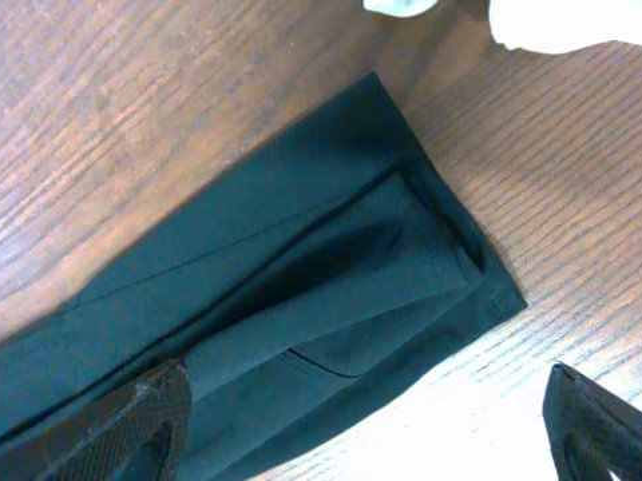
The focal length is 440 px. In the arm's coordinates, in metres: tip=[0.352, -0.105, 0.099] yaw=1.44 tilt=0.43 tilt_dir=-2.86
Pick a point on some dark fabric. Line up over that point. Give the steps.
Dark fabric: at (320, 278)
Where the gripper would land: (412, 305)
Error right in the picture ≈ -0.045 m
Error up in the picture ≈ 0.011 m
Picture right, in the arm's axes = (cos(yaw), sin(yaw)) = (cos(1.44), sin(1.44)) = (0.130, 0.991)
Picture up, in the arm's axes = (-sin(yaw), cos(yaw)) = (-0.991, 0.130)
Move = error right × picture right + error up × picture up = -0.045 × (0.130, 0.991) + 0.011 × (-0.991, 0.130) = (-0.017, -0.043) m
Target = tip + move = (0.352, -0.105) + (-0.017, -0.043) = (0.335, -0.148) m
Distance to move = √((-0.017)² + (-0.043)²) = 0.046 m
Lined up to begin with (within 0.02 m)? 0.046 ≥ 0.02, so no
